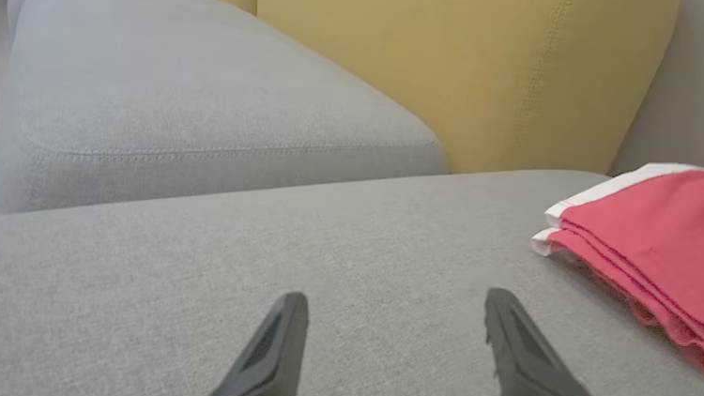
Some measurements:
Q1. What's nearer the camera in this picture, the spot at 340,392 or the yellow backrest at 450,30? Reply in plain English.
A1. Of the spot at 340,392 and the yellow backrest at 450,30, the lower depth value goes to the spot at 340,392.

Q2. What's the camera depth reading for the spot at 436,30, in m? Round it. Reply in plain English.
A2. The range from the camera to the spot at 436,30 is 0.80 m.

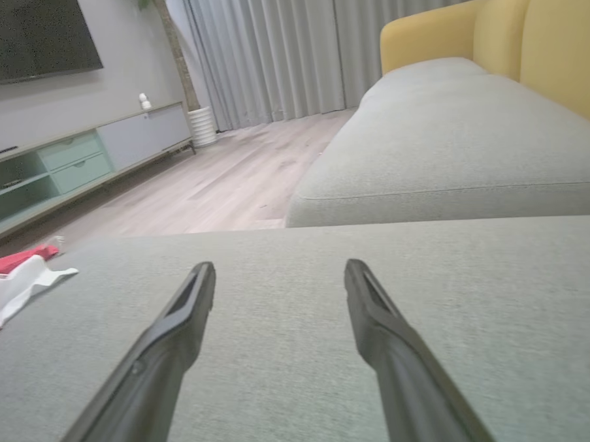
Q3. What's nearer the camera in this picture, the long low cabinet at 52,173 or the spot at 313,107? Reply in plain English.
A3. Of the long low cabinet at 52,173 and the spot at 313,107, the lower depth value goes to the long low cabinet at 52,173.

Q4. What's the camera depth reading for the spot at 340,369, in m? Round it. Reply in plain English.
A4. The range from the camera to the spot at 340,369 is 0.19 m.

